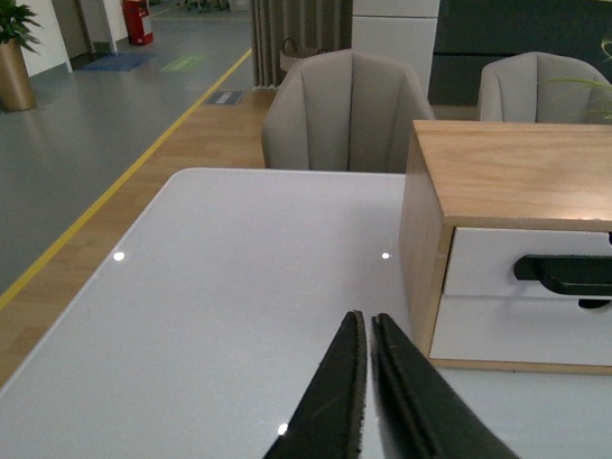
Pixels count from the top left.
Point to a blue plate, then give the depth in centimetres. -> Not in the image.
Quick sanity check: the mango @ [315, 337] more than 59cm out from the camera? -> Not in view.
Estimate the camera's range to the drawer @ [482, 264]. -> 42.2cm.
